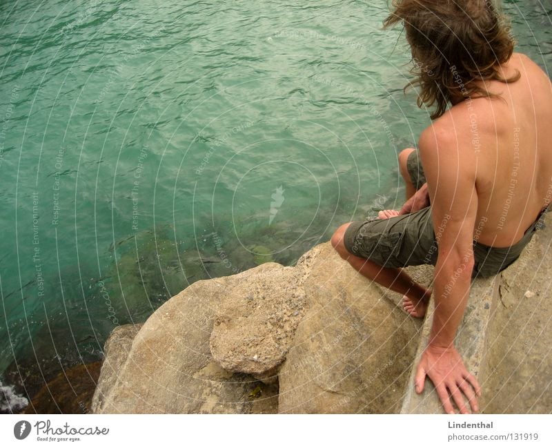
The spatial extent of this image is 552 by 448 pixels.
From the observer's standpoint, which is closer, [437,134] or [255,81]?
[437,134]

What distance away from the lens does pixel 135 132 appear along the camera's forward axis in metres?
7.32

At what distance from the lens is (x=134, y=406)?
3.67 m

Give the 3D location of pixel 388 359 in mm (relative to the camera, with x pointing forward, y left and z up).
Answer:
(3156, -751, -904)

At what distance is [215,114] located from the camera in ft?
23.8

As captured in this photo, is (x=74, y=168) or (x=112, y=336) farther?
(x=74, y=168)

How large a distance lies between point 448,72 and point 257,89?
5.47 metres

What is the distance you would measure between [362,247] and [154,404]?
201cm

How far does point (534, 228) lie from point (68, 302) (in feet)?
16.0

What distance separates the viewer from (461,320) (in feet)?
8.55

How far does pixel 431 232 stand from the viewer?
278 cm

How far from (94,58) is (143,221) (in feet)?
13.4

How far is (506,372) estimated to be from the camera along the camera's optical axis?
269 cm

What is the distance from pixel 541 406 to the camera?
2541 millimetres

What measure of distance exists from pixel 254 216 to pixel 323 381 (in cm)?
314

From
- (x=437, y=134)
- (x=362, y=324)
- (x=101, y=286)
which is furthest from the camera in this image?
(x=101, y=286)

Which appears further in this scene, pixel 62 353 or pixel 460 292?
pixel 62 353

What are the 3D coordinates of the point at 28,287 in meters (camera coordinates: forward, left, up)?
(5.75, 3.00, -0.77)

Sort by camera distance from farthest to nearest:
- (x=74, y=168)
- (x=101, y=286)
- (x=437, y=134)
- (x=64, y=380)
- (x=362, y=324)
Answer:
(x=74, y=168)
(x=101, y=286)
(x=64, y=380)
(x=362, y=324)
(x=437, y=134)

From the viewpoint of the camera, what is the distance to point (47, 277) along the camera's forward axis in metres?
5.82

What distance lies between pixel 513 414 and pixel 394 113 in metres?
5.28

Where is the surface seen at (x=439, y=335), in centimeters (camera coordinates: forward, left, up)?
(247, -85, -58)

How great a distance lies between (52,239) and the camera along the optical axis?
626 centimetres
